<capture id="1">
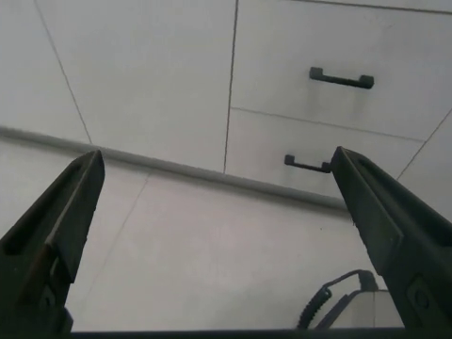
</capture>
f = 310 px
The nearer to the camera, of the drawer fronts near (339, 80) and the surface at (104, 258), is the drawer fronts near (339, 80).
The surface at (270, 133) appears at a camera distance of 685 millimeters.
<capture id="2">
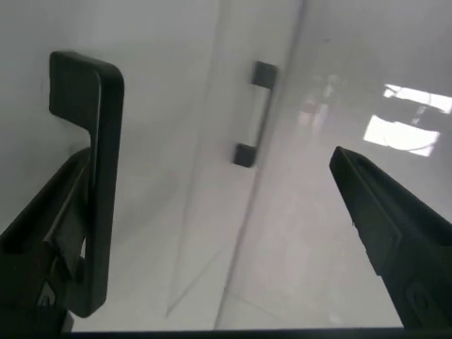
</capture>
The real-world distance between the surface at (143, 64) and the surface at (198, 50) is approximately 60 millimeters.
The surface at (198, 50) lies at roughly 219 millimeters from the camera.
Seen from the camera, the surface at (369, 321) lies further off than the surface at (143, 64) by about 387 millimeters.
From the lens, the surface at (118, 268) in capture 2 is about 204 millimeters away.
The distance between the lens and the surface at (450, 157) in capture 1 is 641 millimeters.
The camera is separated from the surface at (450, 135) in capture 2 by 441 millimeters.
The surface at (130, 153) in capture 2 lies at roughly 182 millimeters from the camera.
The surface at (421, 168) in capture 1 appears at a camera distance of 677 millimeters.
